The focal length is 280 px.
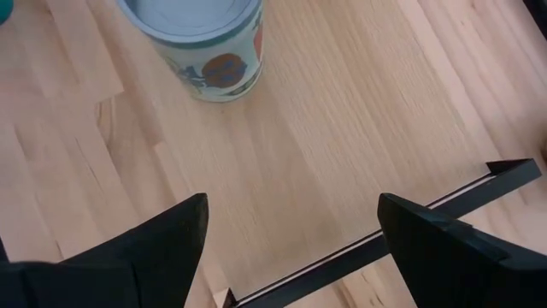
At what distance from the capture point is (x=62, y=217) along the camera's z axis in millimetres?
320

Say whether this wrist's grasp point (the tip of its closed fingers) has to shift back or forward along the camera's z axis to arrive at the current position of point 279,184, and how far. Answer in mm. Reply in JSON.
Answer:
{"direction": "forward", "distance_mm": 76}

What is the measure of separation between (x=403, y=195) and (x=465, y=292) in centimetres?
13.0

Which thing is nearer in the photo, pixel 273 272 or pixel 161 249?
pixel 161 249

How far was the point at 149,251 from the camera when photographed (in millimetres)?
65

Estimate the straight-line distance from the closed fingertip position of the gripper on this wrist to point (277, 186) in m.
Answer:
0.076

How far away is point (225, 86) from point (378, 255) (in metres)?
0.129

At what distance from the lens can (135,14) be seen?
114 millimetres

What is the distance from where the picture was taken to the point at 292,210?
0.184 meters

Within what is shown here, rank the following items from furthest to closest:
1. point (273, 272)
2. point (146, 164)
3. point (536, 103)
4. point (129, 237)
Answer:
point (536, 103) > point (146, 164) > point (273, 272) > point (129, 237)

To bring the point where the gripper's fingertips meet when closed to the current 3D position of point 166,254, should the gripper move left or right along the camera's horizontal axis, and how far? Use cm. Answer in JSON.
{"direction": "left", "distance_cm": 3.8}

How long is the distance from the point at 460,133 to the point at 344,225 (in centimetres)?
26.1

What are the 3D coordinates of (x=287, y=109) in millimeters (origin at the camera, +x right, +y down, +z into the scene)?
(11, -32, 191)

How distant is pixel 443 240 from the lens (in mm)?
73

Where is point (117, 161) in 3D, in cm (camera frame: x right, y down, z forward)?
(-18.4, 0.6, 32.9)

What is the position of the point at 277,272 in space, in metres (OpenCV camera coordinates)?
(0.004, 0.075, 0.179)

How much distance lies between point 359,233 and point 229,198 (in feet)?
0.294

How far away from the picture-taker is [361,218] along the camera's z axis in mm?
186

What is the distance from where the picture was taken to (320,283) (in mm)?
151

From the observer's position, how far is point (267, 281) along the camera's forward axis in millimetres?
178

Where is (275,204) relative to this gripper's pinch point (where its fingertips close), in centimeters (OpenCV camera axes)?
(-0.8, 1.3, 7.5)

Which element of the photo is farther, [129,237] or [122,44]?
[122,44]

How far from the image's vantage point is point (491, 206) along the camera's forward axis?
13.29 inches

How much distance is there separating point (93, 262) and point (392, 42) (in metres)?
0.398

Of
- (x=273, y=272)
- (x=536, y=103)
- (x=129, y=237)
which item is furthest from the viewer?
(x=536, y=103)

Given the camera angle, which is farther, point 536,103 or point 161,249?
point 536,103

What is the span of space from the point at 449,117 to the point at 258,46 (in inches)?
12.05
